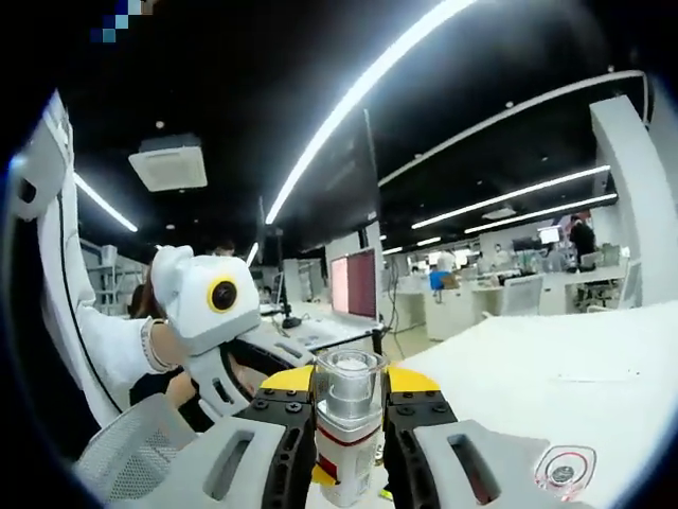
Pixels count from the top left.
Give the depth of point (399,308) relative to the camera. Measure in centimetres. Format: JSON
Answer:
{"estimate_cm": 359.4}
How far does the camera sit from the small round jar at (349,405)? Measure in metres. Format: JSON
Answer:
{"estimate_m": 0.088}
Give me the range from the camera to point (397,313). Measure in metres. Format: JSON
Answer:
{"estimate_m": 3.604}
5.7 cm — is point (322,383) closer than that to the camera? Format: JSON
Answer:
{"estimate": false}
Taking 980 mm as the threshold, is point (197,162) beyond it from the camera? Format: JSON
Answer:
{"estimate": true}
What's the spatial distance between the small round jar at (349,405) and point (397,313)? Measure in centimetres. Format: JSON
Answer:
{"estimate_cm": 366.7}
